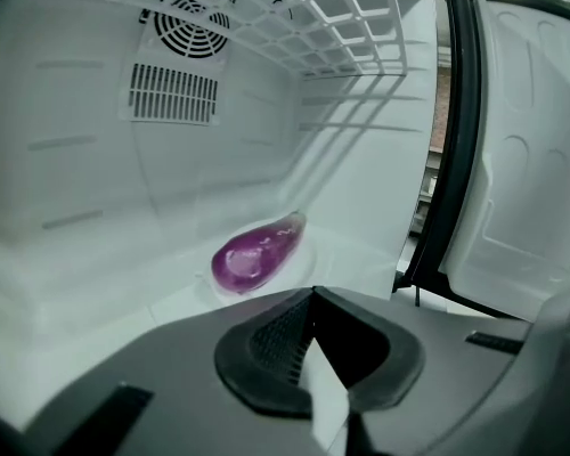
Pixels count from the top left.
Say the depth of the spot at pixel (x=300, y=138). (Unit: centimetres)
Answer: Depth: 25.1 centimetres.
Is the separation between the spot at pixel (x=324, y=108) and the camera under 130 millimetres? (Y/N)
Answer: N.
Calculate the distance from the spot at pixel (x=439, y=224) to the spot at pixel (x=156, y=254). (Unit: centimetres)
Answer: Looks like 32.9 centimetres.
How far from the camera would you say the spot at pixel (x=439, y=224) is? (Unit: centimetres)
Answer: 16.2 centimetres, roughly.
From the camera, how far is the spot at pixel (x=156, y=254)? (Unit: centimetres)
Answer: Approximately 17.4 centimetres.
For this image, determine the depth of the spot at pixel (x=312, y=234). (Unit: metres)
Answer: It's 0.267 metres away.
